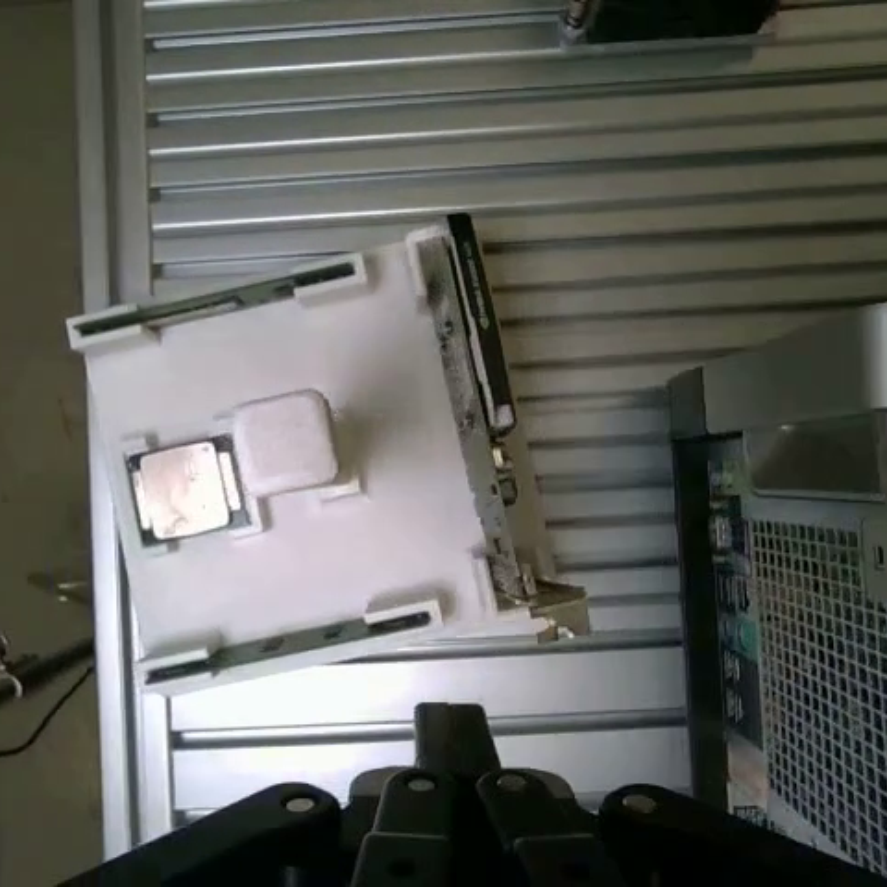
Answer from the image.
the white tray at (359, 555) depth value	35.8 cm
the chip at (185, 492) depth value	34.8 cm
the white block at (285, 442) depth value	21.7 cm
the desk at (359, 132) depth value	37.6 cm
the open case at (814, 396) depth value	22.6 cm
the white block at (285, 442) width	2.9 cm
